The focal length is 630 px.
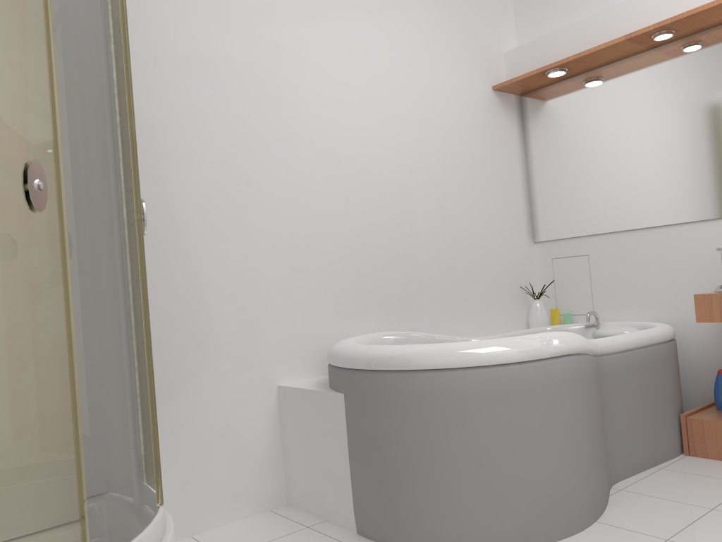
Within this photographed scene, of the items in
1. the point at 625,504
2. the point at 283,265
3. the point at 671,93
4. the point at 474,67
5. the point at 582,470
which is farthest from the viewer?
the point at 474,67

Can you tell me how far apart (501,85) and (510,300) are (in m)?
1.22

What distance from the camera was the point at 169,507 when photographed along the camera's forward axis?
2.25m

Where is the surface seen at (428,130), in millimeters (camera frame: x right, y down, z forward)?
(349, -728, 3237)

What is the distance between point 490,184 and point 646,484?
5.73ft

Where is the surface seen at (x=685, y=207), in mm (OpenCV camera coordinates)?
(1582, -311, 3047)

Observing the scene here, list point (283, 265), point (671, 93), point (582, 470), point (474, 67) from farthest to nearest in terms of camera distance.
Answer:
point (474, 67)
point (671, 93)
point (283, 265)
point (582, 470)

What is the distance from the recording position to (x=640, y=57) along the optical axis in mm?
3183

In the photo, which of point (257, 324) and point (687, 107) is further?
point (687, 107)

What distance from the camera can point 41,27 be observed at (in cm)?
134

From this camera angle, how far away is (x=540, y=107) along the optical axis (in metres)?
3.66

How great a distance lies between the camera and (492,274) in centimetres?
347

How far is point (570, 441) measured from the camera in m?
2.05

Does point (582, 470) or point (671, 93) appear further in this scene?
point (671, 93)

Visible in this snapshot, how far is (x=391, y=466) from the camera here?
205 centimetres

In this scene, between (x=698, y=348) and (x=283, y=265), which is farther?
(x=698, y=348)

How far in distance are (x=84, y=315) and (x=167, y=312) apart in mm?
290

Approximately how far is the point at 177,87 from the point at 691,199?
7.92ft

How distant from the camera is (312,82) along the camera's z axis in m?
2.79

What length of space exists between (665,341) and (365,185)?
59.8 inches

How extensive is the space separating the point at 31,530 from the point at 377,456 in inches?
44.0

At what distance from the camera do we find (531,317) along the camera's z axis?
3.56m

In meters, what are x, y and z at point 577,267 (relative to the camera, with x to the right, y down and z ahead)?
(1.22, -0.02, 3.53)
